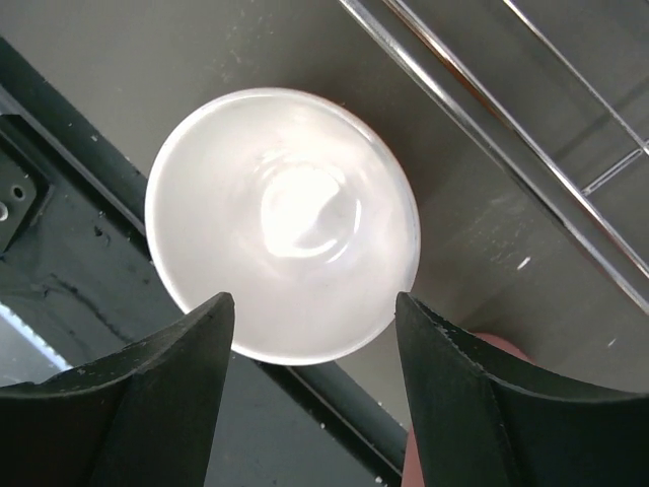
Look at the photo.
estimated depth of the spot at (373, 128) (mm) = 193
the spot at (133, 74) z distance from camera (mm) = 211
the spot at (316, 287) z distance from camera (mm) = 202
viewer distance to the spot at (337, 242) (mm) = 205
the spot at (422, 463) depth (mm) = 111
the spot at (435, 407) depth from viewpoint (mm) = 98
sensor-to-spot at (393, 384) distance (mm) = 236
